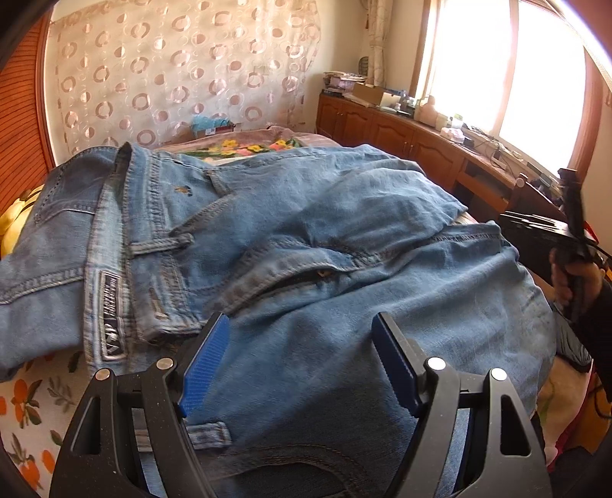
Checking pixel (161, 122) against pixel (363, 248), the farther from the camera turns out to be pixel (161, 122).
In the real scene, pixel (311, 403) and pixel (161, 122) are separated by 79.4in, point to point.
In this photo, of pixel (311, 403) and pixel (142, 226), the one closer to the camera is pixel (311, 403).
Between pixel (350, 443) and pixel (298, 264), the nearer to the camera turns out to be pixel (350, 443).
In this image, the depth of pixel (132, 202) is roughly 6.8in.
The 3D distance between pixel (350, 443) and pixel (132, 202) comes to 9.4in.
